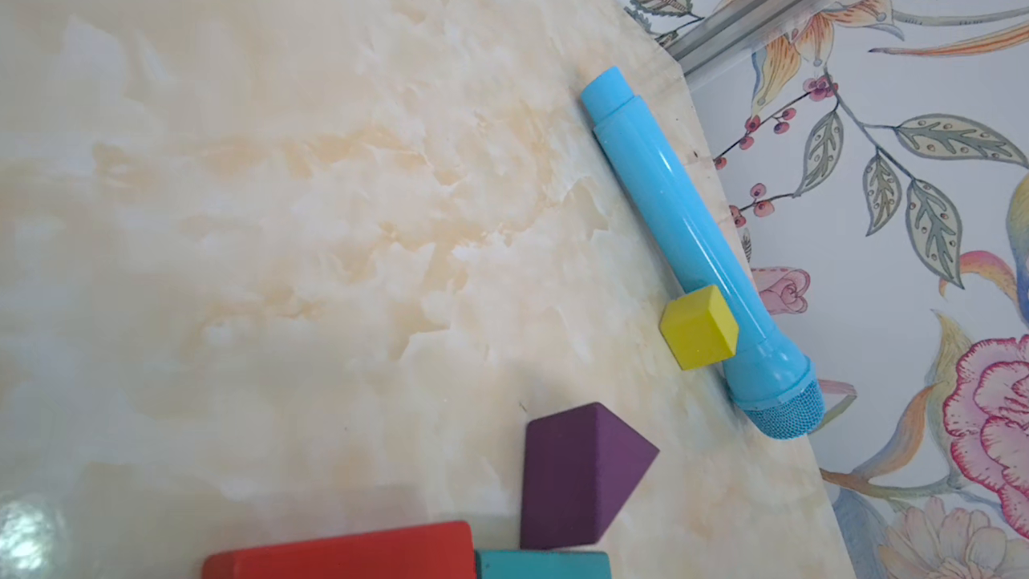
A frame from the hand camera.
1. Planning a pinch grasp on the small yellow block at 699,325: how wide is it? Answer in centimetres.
It measures about 3.7 cm.
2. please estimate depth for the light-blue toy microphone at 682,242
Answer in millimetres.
312 mm.
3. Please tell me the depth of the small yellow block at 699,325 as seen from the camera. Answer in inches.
About 11.4 in from the camera.
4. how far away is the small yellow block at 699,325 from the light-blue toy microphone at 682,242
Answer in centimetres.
About 5.0 cm.
